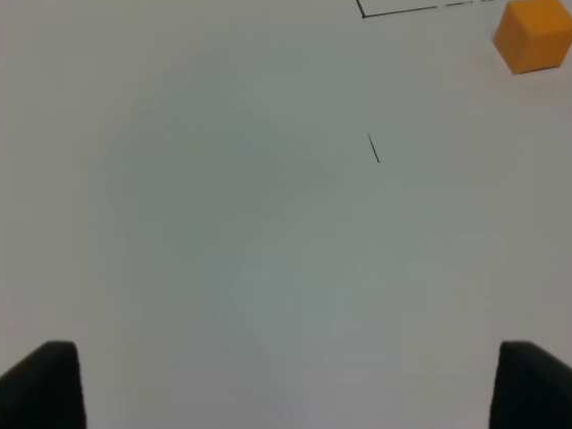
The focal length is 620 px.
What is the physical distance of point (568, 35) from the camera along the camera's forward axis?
44.8 cm

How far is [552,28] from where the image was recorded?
0.445 metres

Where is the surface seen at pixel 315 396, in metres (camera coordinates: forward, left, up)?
(0.325, -0.015, -0.094)

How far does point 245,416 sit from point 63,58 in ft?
1.026

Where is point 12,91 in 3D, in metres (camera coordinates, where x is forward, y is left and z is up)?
(0.458, 0.200, 0.090)

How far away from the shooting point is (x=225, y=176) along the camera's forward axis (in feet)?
1.353

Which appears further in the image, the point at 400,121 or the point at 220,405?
the point at 400,121

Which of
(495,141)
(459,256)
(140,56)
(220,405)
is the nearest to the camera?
(220,405)

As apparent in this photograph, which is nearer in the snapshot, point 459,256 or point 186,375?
point 186,375

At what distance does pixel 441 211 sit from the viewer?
0.396 meters

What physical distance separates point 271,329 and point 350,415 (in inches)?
2.44

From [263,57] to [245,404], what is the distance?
272 mm

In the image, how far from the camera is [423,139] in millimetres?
433

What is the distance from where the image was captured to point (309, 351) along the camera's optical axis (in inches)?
13.38

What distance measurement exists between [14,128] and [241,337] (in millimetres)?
228

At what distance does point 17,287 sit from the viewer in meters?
0.361

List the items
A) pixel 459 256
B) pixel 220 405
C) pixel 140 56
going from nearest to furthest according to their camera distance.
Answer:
pixel 220 405, pixel 459 256, pixel 140 56

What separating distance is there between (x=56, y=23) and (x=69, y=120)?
4.44 inches

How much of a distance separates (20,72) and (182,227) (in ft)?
0.642

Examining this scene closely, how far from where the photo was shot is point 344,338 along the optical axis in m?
0.344

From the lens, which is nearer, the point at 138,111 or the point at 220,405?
the point at 220,405

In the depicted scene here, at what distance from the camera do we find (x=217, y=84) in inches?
18.32

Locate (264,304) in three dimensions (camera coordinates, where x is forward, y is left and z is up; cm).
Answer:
(35.6, 1.2, -5.1)
